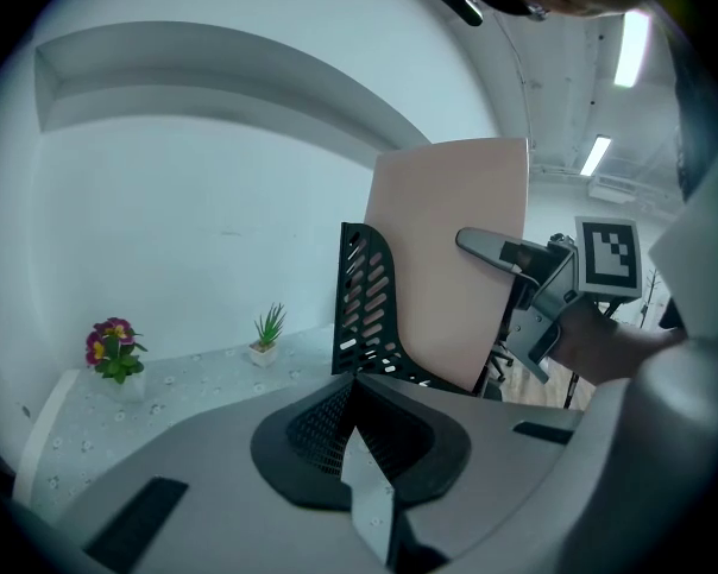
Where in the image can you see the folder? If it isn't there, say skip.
(449, 264)

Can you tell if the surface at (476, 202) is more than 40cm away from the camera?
no

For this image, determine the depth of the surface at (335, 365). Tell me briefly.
Measured from the camera, the surface at (335, 365) is 35cm away.

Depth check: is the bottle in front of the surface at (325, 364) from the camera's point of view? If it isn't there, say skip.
skip

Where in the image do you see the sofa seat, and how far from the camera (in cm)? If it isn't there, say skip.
skip

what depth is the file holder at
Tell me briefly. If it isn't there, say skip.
The file holder appears at a camera distance of 29cm.

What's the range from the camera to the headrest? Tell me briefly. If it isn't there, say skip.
skip

